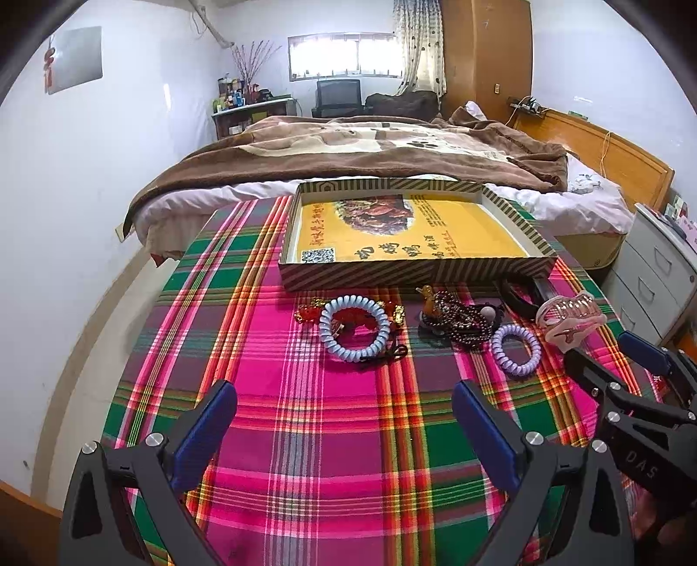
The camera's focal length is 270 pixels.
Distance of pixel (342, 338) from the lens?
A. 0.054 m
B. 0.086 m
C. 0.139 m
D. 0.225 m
D
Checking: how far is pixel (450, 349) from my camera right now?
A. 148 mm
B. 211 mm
B
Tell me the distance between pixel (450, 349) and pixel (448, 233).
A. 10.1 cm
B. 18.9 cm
B
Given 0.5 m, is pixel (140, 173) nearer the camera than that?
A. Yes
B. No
B
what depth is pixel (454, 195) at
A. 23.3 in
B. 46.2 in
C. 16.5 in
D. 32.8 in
C
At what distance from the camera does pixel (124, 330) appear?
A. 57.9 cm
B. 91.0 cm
B
